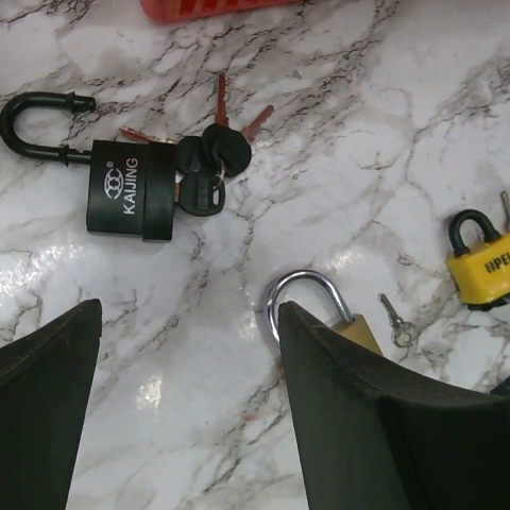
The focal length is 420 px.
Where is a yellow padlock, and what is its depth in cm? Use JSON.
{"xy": [491, 271], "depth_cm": 28.3}
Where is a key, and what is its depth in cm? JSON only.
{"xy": [200, 191], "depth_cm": 24.7}
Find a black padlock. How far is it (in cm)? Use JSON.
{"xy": [132, 181], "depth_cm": 22.9}
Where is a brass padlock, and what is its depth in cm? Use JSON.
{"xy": [354, 326], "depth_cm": 27.2}
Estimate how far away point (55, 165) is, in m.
0.25
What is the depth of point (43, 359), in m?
0.10
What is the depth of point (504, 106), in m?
0.32
